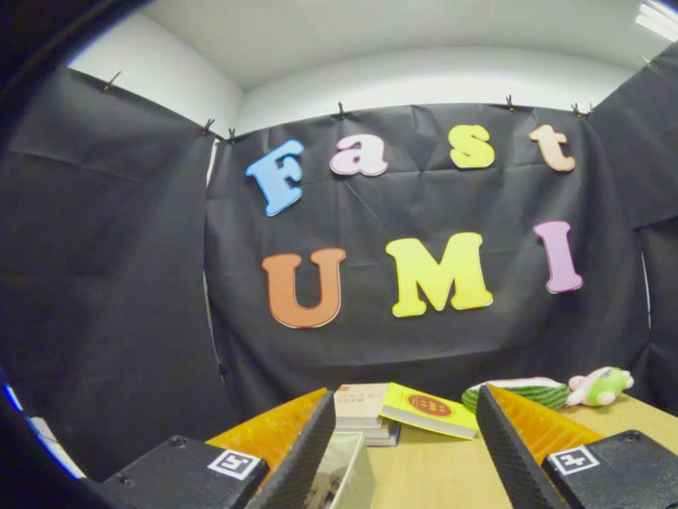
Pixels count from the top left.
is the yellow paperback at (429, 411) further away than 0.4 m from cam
Yes.
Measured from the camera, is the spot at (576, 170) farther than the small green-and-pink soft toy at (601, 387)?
Yes.
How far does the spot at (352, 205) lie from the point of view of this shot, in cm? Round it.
113 cm, roughly.
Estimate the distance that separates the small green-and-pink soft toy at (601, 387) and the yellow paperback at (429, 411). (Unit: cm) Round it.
Approximately 49 cm.
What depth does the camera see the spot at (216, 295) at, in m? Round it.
That's 1.15 m.
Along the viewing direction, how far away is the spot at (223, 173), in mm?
Maybe 1291 mm.
